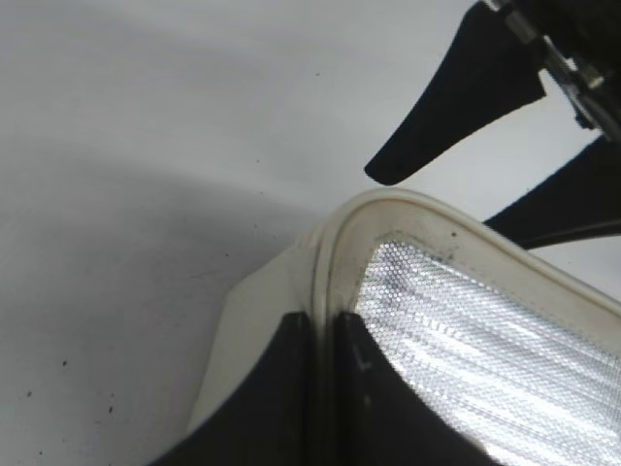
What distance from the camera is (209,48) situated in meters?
0.30

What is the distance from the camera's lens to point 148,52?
292 mm

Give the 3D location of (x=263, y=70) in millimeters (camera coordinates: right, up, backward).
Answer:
(-31, 95, -310)

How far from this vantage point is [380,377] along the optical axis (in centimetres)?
8.7

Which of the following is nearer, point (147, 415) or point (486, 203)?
point (147, 415)

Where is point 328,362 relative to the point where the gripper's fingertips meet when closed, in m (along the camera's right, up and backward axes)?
(0.001, 0.003, 0.014)

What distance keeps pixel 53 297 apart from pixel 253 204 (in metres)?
0.11

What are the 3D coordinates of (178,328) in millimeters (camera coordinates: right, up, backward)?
(-70, -58, -251)

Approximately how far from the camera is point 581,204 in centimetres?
15.9

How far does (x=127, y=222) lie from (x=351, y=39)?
19.6cm

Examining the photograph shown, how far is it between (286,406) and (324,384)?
0.03m

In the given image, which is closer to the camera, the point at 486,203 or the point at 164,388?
the point at 164,388

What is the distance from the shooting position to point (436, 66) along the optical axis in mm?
349

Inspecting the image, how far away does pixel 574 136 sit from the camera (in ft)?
1.20

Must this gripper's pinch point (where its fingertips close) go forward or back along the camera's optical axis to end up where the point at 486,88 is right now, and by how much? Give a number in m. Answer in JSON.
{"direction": "forward", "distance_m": 0.051}

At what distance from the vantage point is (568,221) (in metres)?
0.16

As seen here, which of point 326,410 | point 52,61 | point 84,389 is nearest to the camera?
point 326,410

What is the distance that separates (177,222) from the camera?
0.876ft

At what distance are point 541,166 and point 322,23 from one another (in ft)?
0.61

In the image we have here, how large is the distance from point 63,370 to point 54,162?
108mm

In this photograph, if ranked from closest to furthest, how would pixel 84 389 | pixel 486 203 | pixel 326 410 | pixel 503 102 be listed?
pixel 326 410 → pixel 503 102 → pixel 84 389 → pixel 486 203

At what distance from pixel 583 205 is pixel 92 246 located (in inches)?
8.87

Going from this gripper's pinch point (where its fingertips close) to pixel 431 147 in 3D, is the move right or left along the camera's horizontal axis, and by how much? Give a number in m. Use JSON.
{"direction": "right", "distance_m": 0.044}

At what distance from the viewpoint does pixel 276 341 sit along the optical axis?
0.10 m

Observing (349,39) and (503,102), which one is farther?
(349,39)

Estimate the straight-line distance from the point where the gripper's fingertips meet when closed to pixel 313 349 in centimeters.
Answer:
1.5

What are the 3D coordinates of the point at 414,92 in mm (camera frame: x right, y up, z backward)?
(73, 88, -337)
